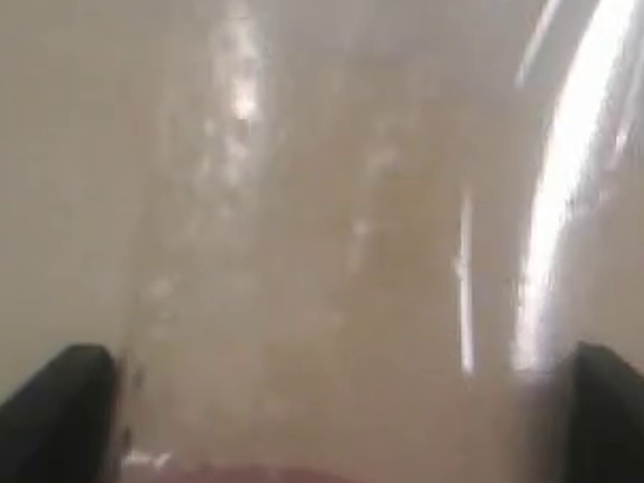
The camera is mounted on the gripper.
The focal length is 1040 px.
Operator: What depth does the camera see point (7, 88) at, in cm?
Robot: 46.5 centimetres
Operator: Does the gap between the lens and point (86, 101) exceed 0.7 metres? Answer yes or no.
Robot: no
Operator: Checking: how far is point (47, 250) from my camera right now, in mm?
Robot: 445 millimetres
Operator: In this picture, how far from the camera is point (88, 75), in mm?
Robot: 483 millimetres
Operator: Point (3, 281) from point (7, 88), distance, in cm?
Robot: 9.0 centimetres
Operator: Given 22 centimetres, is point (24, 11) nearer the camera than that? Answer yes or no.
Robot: no
